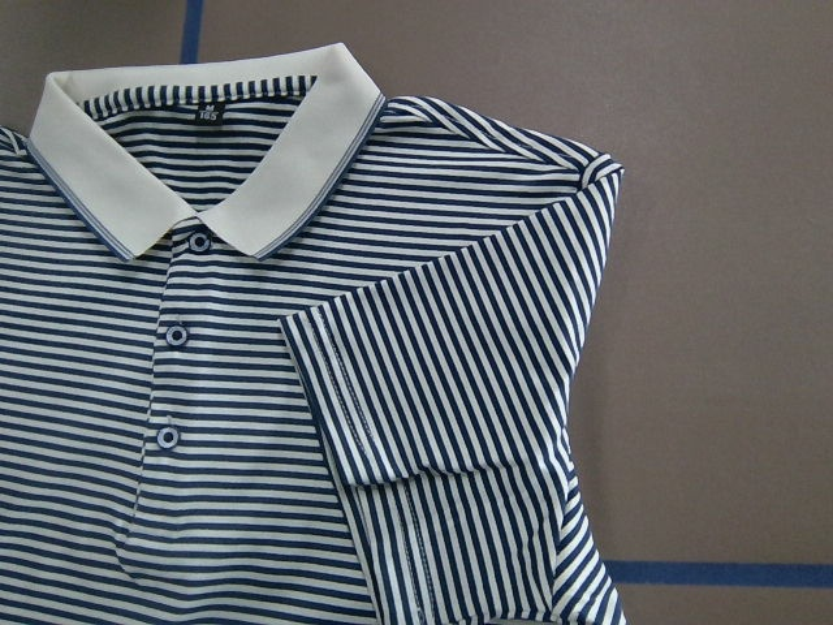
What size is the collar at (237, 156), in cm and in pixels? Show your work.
Real span: about 16.7 cm
Opposite edges: (48, 176), (360, 144)
Apparent span = sqrt((360 - 48)^2 + (176 - 144)^2) = 314 px
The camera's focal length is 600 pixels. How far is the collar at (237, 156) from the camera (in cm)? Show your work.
Distance from the camera = focal length * real span / apparent span = 600 * 16.7 / 314 = 31.9 cm
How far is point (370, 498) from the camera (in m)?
0.280
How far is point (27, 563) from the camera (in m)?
0.285
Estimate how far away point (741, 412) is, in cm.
28.0
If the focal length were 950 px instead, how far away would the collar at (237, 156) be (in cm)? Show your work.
Distance from the camera = focal length * real span / apparent span = 950 * 16.7 / 314 = 50.5 cm
